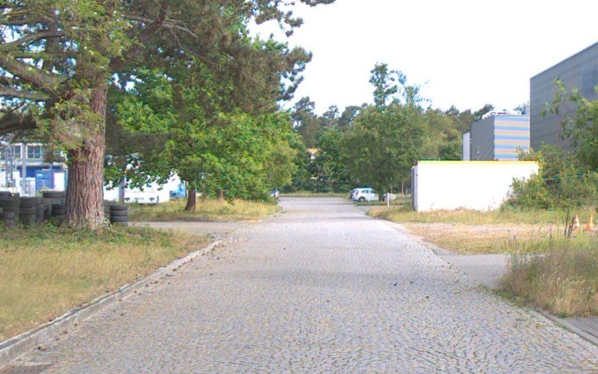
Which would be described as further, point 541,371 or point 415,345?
point 415,345

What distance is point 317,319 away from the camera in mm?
12617

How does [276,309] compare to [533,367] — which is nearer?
[533,367]

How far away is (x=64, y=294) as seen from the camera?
1407 cm

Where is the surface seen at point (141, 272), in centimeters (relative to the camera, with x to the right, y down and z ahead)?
(-275, 142, 1879)

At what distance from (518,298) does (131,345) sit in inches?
261

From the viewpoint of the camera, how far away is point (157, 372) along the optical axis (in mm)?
9232

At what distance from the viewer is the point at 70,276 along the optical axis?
52.1 feet

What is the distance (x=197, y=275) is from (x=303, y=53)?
14.1 meters

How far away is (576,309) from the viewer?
13703mm

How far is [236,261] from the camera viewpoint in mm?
23128

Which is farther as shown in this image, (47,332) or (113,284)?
(113,284)

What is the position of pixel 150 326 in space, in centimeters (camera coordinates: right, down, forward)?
(-173, 155, 1246)

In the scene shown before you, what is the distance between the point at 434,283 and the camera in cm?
1757

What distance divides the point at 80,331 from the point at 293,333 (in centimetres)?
265

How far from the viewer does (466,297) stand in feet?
50.7

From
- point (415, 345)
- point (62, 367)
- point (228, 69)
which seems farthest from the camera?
point (228, 69)

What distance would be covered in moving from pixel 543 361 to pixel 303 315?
13.1ft

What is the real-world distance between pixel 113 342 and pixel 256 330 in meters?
1.57

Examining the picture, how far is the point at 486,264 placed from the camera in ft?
71.5

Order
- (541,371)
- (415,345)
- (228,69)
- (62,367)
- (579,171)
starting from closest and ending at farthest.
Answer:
(541,371) → (62,367) → (415,345) → (228,69) → (579,171)

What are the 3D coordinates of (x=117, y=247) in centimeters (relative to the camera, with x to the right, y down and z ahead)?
(-371, 119, 2196)

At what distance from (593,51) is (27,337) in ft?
202
